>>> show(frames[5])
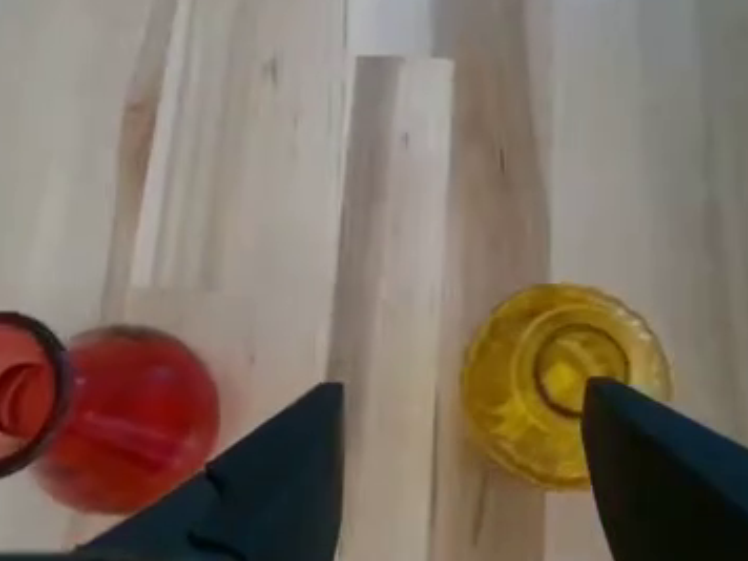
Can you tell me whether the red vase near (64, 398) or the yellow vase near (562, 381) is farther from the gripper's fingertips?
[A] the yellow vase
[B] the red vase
B
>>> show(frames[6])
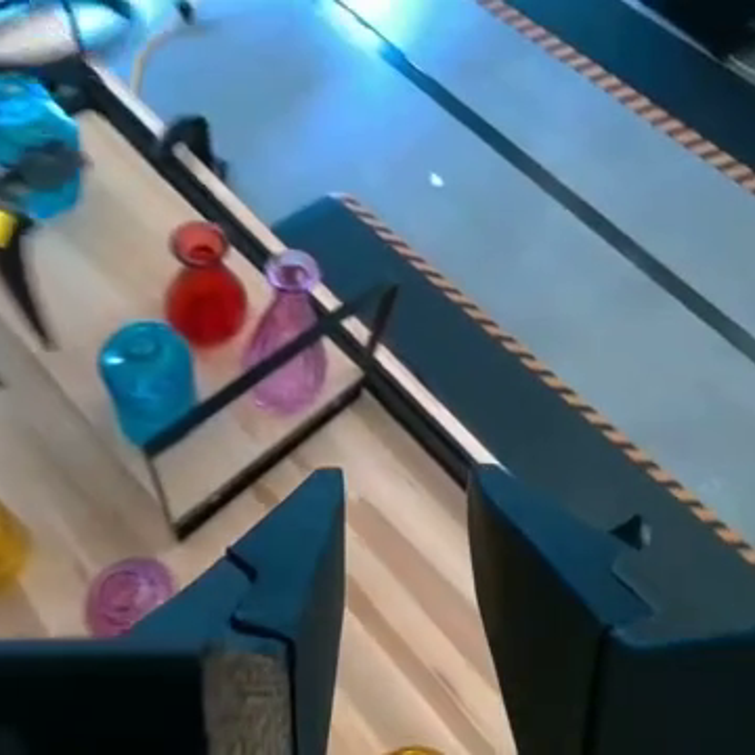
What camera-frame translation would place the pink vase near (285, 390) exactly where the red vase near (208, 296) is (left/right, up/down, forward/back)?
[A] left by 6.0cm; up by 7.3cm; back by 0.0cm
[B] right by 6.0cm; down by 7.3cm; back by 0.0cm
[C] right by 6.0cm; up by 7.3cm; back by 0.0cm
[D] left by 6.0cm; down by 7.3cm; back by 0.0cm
A
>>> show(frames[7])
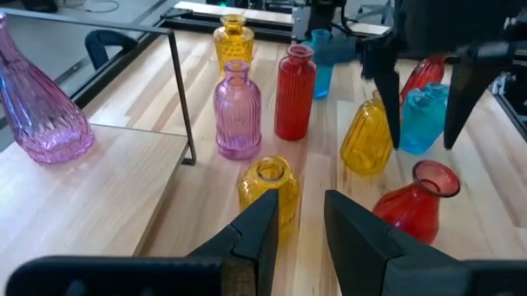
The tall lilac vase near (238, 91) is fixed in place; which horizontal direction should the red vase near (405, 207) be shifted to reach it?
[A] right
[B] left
B
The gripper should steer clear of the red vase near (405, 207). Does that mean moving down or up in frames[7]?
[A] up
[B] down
A
